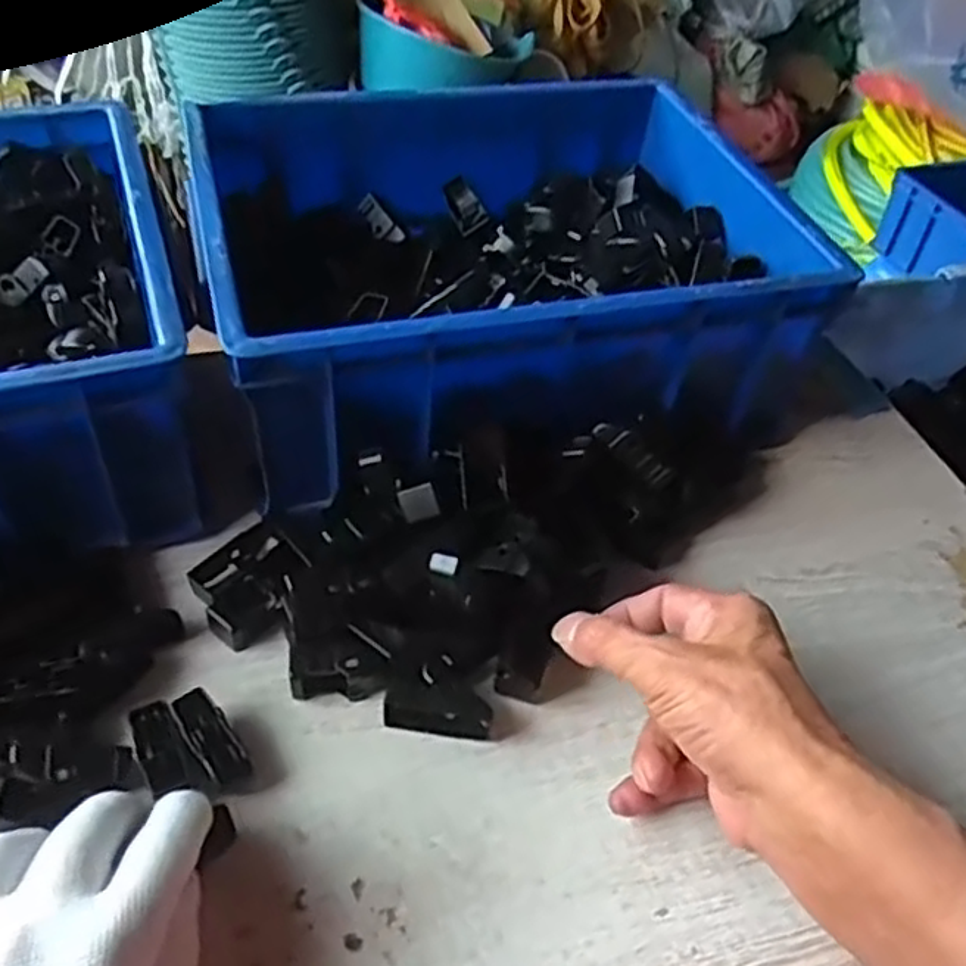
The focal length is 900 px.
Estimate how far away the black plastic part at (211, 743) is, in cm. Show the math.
Edges: (183, 694), (238, 782)
True size ≈ 4.6 cm
Size in the image = sqrt((238 - 183)^2 + (782 - 694)^2) = 104 px
Depth = focal length * true size / size in the image = 900 * 4.6 / 104 = 39.8 cm
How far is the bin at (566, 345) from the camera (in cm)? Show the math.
Edges: (229, 366), (856, 268)
True size ≈ 39.2 cm
Size in the image = sqrt((856 - 229)^2 + (366 - 268)^2) = 635 px
Depth = focal length * true size / size in the image = 900 * 39.2 / 635 = 55.6 cm
